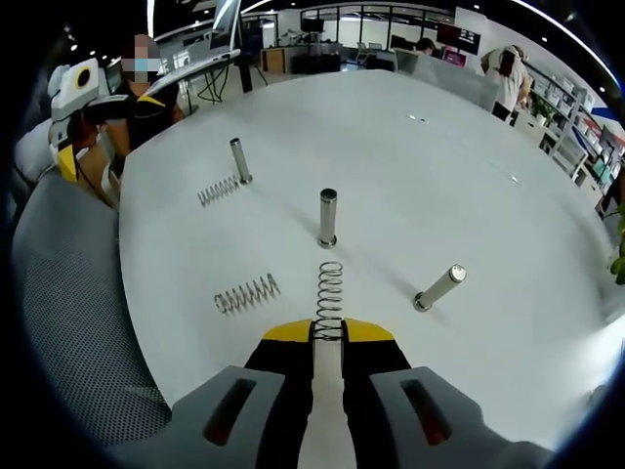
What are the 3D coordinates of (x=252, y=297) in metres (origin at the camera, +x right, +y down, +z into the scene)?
(-0.054, 0.053, 0.154)

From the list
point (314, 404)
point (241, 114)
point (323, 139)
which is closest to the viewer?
point (314, 404)

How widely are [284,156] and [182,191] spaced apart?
153mm

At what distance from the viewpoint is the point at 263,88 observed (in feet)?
1.775

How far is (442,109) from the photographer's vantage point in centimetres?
45.3

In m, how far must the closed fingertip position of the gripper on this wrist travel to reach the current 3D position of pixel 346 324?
0.026

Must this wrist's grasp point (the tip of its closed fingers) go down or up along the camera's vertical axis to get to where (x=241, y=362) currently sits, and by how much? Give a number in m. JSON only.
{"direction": "down", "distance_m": 0.034}

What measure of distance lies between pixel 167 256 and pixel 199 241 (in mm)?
43

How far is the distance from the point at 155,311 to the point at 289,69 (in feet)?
17.659

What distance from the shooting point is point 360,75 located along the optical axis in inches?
26.12

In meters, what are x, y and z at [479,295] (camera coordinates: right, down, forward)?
(0.151, 0.060, 0.145)

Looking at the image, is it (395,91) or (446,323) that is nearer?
(446,323)

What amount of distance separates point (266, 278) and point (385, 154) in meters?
0.230

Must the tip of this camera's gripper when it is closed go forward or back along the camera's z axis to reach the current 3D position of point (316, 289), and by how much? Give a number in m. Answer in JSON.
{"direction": "forward", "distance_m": 0.033}

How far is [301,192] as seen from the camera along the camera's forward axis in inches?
8.83

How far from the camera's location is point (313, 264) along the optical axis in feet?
0.565

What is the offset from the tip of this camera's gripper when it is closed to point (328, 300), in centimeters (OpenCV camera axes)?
(0.3, -0.9, 2.7)

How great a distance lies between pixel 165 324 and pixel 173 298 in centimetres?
2.7

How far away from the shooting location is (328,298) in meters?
0.154

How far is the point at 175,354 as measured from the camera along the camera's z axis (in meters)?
0.119

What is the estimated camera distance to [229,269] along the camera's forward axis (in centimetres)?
16.9

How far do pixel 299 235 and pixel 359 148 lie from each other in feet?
0.570

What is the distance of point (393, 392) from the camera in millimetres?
45

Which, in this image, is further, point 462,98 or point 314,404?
point 462,98

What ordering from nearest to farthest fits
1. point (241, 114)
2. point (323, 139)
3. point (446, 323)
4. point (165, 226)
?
1. point (446, 323)
2. point (165, 226)
3. point (323, 139)
4. point (241, 114)

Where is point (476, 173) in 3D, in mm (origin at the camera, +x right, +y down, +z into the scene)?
(256, -95, 259)

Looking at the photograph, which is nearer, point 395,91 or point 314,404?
point 314,404
